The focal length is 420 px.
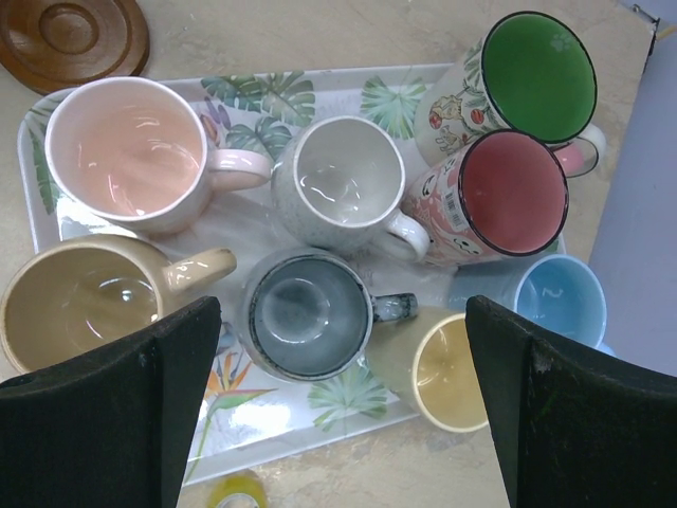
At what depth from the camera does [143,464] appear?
0.094 m

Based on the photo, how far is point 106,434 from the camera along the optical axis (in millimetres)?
80

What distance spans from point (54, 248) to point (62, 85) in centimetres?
16.1

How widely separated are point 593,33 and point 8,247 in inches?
24.19

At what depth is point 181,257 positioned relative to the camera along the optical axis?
1.075 ft

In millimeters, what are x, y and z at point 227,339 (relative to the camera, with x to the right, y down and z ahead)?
(-94, 64, 332)

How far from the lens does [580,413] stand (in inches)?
3.07

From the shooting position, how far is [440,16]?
0.414m

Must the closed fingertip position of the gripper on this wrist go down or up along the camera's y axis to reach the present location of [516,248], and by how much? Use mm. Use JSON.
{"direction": "up", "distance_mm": 24}

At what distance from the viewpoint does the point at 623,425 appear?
66 mm

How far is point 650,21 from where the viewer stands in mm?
507

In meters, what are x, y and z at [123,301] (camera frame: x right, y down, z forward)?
(-0.164, 0.031, 0.304)

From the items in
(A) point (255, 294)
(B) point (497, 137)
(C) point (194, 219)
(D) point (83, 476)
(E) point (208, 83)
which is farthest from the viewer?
(E) point (208, 83)

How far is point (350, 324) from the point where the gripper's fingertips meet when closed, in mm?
165

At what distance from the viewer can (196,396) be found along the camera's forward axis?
0.126 metres

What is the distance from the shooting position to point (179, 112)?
262 millimetres

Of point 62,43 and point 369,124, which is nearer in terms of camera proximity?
point 369,124

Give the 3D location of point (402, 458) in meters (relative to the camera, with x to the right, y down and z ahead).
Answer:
(0.051, 0.179, 0.371)

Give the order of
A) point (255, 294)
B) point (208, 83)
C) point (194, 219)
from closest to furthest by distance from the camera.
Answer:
point (255, 294) < point (194, 219) < point (208, 83)

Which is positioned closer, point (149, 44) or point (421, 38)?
point (149, 44)

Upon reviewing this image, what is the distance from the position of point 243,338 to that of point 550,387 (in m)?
0.212

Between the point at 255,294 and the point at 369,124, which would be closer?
the point at 255,294

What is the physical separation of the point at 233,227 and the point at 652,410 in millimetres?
315

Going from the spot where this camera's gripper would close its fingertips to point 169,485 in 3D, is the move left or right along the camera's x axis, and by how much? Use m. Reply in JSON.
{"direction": "left", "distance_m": 0.045}

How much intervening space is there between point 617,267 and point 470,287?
19.1 cm

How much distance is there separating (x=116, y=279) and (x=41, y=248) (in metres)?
0.057

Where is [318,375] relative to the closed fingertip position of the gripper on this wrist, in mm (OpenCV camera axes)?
(-16, 57, 113)
